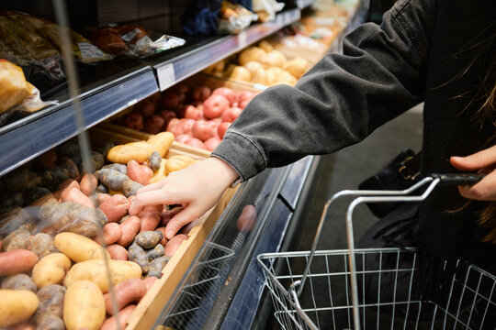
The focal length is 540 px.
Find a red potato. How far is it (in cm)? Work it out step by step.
Position in the image: (125, 294)
Endpoints: (105, 307), (144, 282)
Apparent size = √((144 − 105)² + (307 − 282)²) = 46 px
True size ≈ 6.4 cm
Distance from the camera = focal length × true size / apparent size = 540 × 6.4 / 46 = 75.1 cm
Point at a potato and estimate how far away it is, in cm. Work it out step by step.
Position in the image: (101, 272)
Endpoints: (65, 275), (140, 270)
Apparent size = √((140 − 65)² + (275 − 270)²) = 75 px
True size ≈ 10.4 cm
Distance from the camera = focal length × true size / apparent size = 540 × 10.4 / 75 = 74.9 cm
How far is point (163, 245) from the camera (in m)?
0.856
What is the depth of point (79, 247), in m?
0.754
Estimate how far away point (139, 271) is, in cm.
78.7
